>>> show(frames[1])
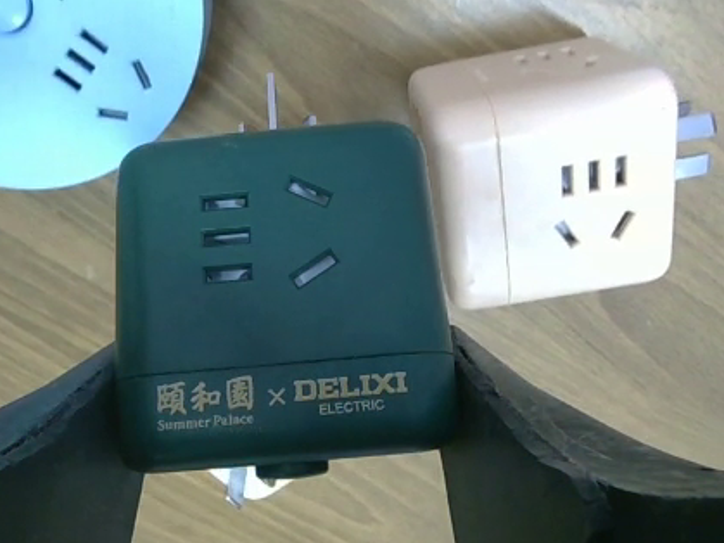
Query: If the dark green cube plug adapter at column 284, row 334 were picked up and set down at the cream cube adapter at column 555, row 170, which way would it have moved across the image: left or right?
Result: right
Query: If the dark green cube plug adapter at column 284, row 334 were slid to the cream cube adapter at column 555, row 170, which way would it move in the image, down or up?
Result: up
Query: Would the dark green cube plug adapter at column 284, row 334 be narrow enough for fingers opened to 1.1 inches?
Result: no
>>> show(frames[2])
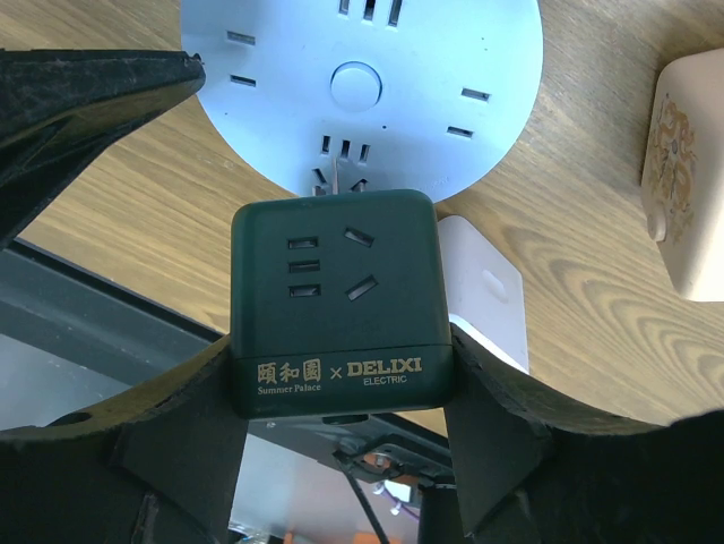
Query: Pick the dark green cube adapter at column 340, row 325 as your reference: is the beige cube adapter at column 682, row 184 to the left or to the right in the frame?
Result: right
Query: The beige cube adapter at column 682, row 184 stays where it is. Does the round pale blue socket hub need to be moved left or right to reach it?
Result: right
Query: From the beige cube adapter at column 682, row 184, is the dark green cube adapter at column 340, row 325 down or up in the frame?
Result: down
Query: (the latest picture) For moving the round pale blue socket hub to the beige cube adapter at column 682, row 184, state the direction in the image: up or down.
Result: down
